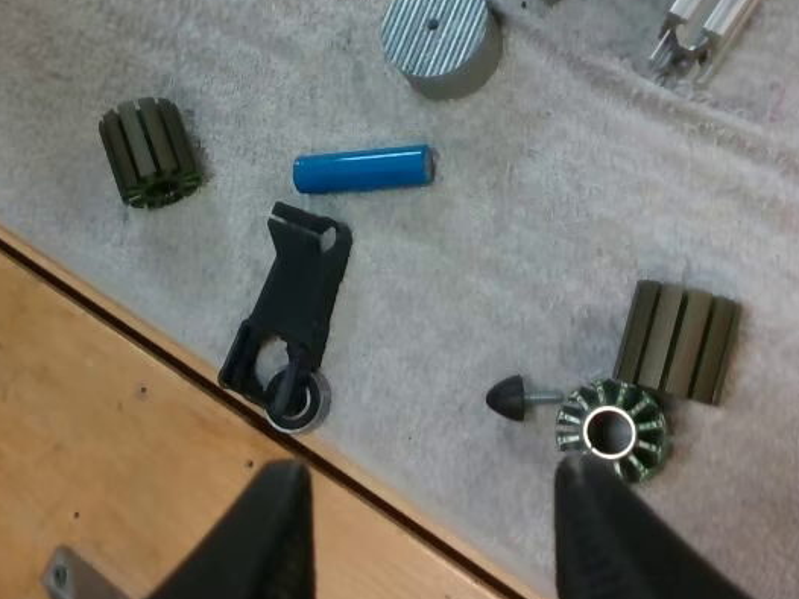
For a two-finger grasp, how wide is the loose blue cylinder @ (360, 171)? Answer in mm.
Around 18 millimeters, I'd say.
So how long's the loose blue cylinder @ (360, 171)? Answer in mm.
Looks like 67 millimeters.
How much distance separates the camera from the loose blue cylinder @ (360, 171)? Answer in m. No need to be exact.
0.42 meters or so.
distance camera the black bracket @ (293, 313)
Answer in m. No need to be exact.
It's 0.42 meters away.
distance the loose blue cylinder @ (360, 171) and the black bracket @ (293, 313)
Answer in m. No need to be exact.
Roughly 0.07 meters.
